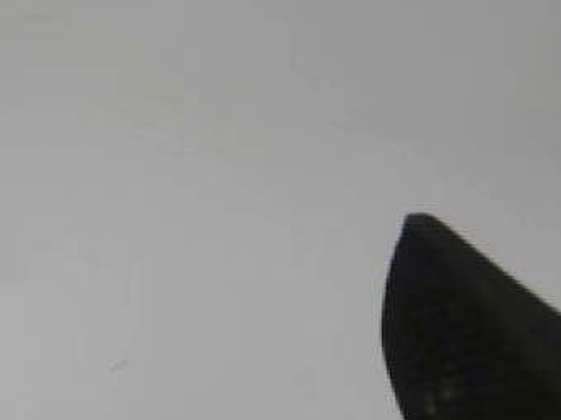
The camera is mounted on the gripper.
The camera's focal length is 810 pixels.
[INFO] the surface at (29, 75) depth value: 396 mm.
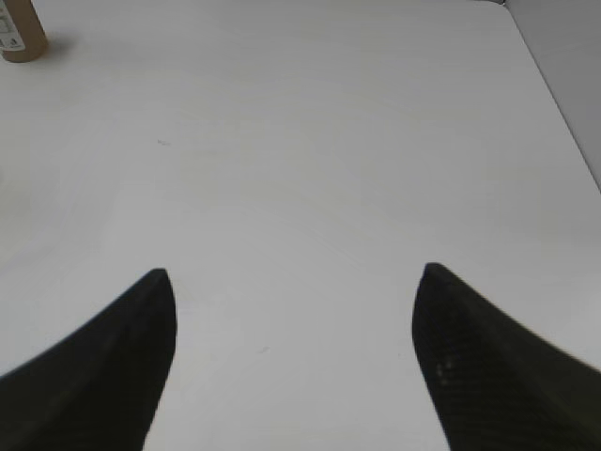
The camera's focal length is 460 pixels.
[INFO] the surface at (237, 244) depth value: 374 mm.
